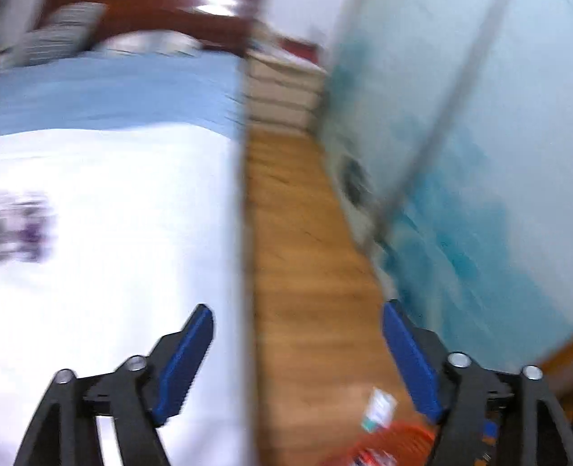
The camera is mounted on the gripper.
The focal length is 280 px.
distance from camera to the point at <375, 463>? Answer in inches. 18.6 in.
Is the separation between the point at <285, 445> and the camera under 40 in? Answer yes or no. Yes
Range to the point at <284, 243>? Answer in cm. Approximately 113.0 cm.
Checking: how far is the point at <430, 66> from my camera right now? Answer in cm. That's 76.6 cm.
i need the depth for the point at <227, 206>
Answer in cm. Close to 41.5 cm.
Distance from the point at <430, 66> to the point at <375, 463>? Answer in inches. Close to 48.8 in.
